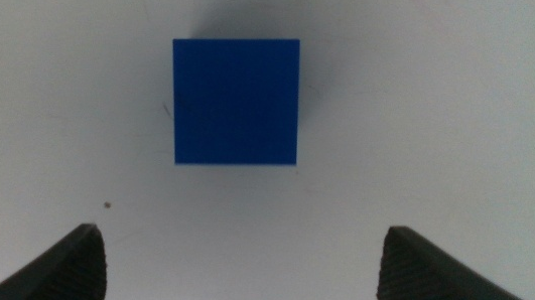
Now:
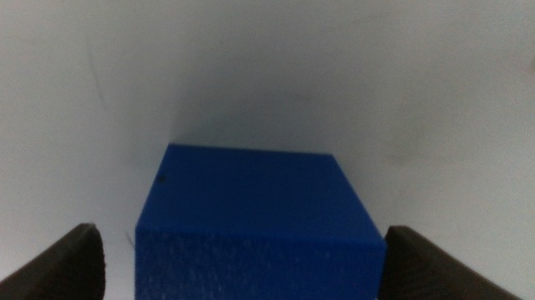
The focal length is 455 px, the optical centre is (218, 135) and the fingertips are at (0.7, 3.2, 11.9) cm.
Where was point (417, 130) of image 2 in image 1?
[338, 21]
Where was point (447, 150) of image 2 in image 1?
[359, 33]
